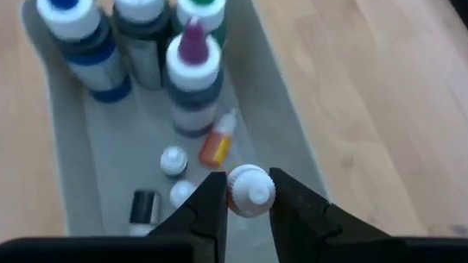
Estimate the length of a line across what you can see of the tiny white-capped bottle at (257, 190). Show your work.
Actual span ≈ 1.5 cm
Edges: (228, 192), (274, 189)
Apparent span = √((274 - 228)² + (192 - 189)²) = 46 px
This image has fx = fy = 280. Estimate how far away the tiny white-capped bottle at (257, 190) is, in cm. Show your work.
Distance = focal length × actual span / apparent span = 280 × 1.5 / 46 = 9.1 cm
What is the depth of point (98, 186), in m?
0.210
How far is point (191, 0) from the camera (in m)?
0.165
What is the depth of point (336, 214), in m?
0.069
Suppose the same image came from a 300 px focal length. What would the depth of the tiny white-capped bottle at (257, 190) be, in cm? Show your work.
Distance = focal length × actual span / apparent span = 300 × 1.5 / 46 = 9.8 cm
